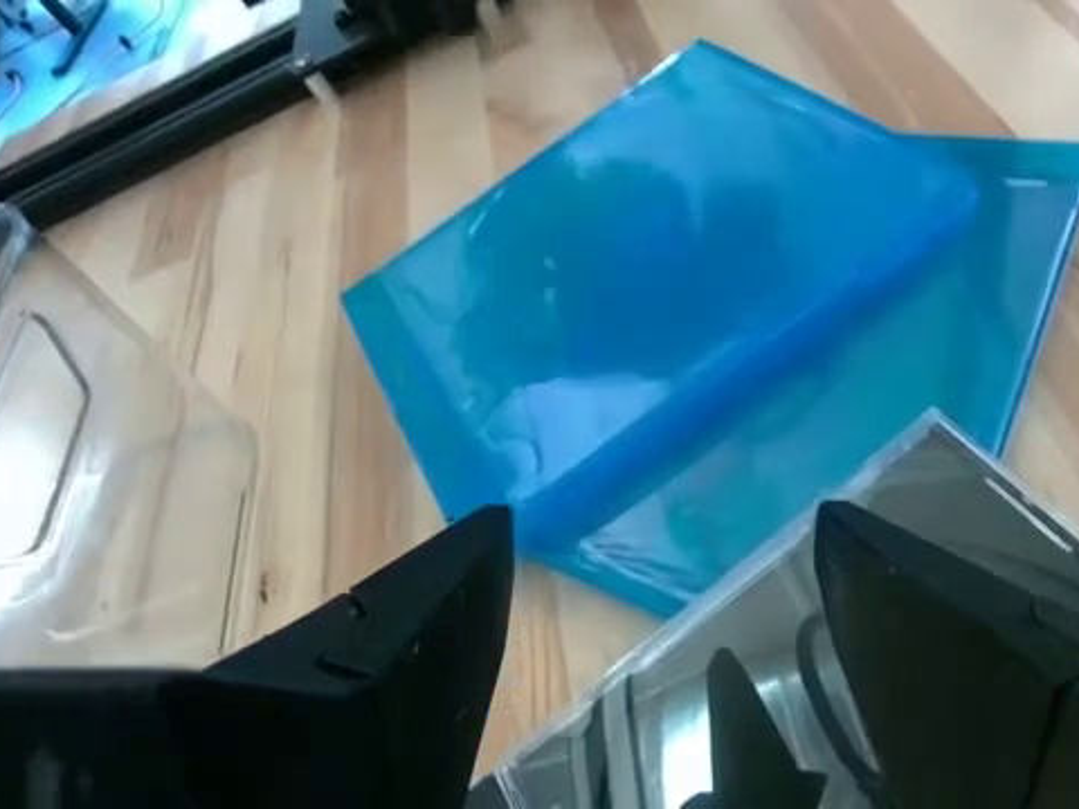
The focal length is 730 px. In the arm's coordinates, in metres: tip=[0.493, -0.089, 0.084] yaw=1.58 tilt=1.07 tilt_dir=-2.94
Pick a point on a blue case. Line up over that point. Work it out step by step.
Blue case: at (585, 322)
Going straight down, the gripper lands at: (762, 693)
Error right in the picture ≈ -0.037 m
Error up in the picture ≈ 0.117 m
Picture right, in the arm's axes = (cos(yaw), sin(yaw)) = (cos(1.58), sin(1.58)) = (-0.009, 1.000)
Picture up, in the arm's axes = (-sin(yaw), cos(yaw)) = (-1.000, -0.009)
Move = error right × picture right + error up × picture up = -0.037 × (-0.009, 1.000) + 0.117 × (-1.000, -0.009) = (-0.117, -0.038) m
Goal = tip + move = (0.493, -0.089) + (-0.117, -0.038) = (0.376, -0.127) m
Length of the move = √((-0.117)² + (-0.038)²) = 0.123 m
Lined up before the move (within 0.02 m)? 0.123 ≥ 0.02, so no
